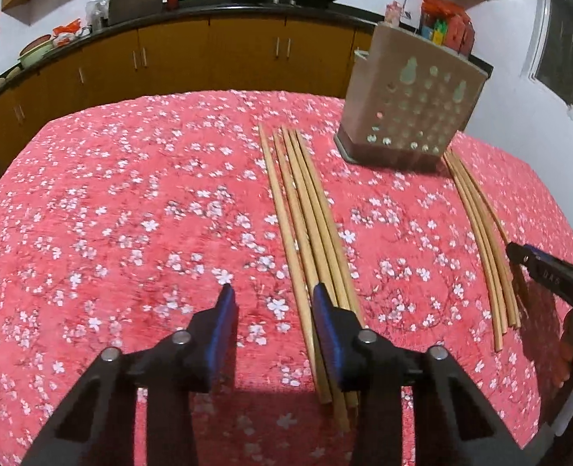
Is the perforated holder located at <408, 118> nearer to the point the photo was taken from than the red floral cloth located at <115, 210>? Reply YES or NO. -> NO.
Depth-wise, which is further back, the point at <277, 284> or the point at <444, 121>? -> The point at <444, 121> is more distant.
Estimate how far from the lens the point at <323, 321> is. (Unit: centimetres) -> 9.7 centimeters from the camera.
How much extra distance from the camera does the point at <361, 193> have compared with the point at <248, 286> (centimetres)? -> Roughly 6.5 centimeters farther from the camera.
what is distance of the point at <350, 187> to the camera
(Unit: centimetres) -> 21.4 centimeters or so.
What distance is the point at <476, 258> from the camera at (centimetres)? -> Approximately 18.3 centimeters.
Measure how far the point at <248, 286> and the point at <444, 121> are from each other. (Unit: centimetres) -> I'd say 24.6 centimeters.
